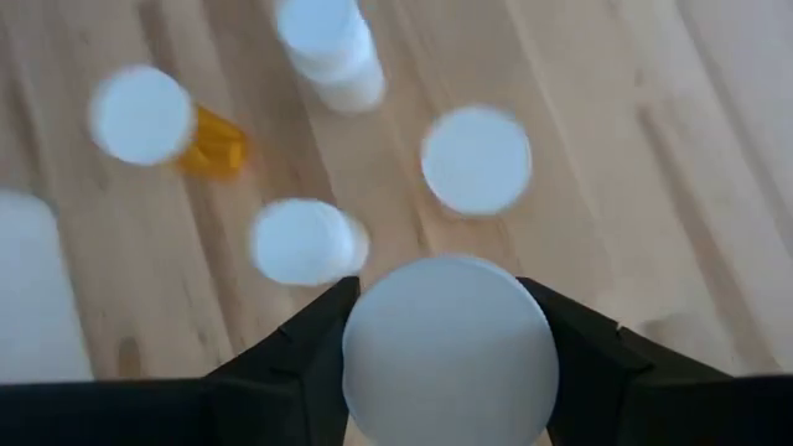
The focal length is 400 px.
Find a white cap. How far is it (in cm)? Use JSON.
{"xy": [141, 115], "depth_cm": 18.2}
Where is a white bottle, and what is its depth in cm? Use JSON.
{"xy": [324, 29], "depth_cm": 17.1}
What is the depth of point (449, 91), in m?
0.235
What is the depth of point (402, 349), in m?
0.081
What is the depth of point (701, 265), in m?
0.213
